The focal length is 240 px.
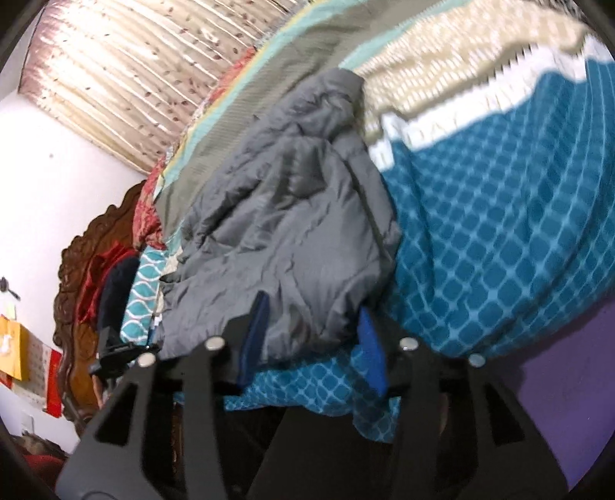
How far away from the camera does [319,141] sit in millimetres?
192

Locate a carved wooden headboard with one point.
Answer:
[77, 277]

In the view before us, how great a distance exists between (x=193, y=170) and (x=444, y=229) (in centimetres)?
90.8

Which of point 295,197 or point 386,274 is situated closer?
point 386,274

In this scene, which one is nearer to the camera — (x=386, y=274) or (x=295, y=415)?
(x=386, y=274)

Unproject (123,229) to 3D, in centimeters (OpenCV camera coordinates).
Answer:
(-118.1, -9.0, 114.7)

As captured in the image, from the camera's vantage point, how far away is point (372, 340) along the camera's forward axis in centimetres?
8.5

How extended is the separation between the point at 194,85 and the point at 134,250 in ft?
3.351

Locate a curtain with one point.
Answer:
(135,69)

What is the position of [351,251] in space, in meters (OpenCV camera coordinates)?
(0.022, 0.004, 0.129)

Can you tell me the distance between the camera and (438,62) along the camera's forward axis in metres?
0.172

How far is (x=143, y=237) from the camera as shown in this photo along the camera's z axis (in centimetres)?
96.9

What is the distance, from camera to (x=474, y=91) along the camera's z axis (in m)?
0.131

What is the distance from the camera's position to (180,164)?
0.886 metres

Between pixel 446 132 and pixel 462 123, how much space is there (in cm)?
1.6

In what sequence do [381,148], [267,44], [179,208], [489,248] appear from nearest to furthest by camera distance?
[489,248] → [381,148] → [267,44] → [179,208]

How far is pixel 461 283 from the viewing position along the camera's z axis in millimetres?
103

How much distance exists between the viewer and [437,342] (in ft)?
0.329

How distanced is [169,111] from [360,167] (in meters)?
1.601
